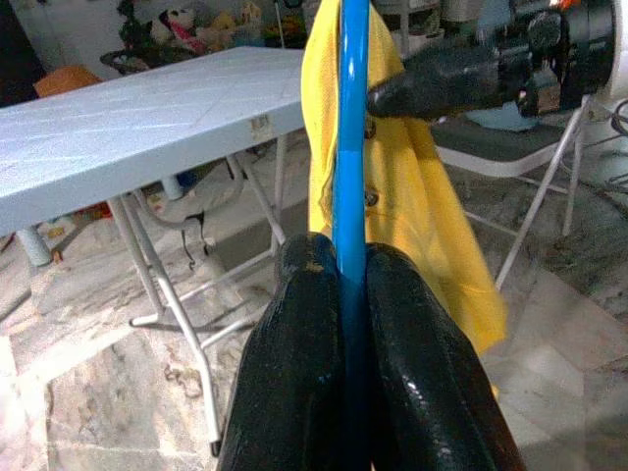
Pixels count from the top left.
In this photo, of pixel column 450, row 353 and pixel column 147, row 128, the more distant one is pixel column 147, row 128.
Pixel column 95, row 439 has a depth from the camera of 92 cm.
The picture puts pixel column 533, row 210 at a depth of 109 cm.
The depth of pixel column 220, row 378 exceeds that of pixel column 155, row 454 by 13 cm.
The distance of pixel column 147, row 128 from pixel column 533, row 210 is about 100 cm.
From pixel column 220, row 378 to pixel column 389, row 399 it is 104 cm.
